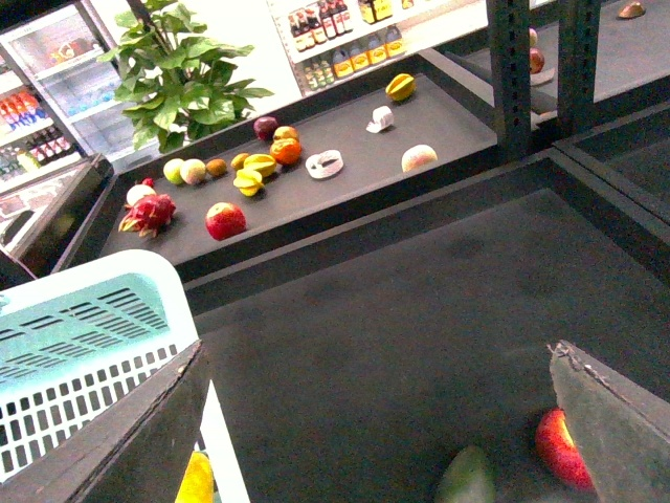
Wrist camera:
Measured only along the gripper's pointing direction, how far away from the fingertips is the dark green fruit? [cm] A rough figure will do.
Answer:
18
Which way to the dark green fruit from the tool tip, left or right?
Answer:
right
